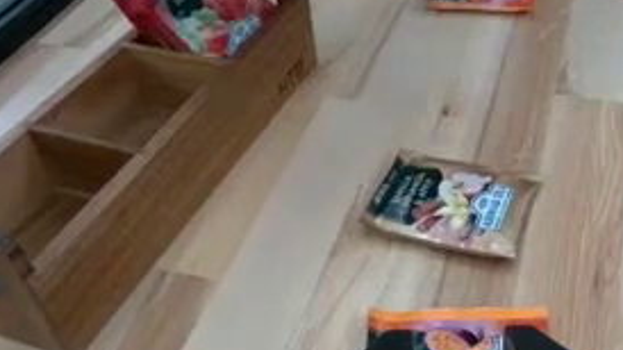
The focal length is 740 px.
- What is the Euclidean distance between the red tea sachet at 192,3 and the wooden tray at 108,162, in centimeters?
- about 10.5 centimeters
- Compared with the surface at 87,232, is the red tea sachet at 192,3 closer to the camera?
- no
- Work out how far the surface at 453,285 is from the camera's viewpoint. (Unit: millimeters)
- about 318 millimeters
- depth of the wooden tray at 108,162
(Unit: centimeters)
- about 36.0 centimeters
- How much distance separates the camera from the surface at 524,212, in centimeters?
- about 34.6 centimeters
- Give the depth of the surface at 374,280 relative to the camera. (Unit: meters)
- about 0.327 meters
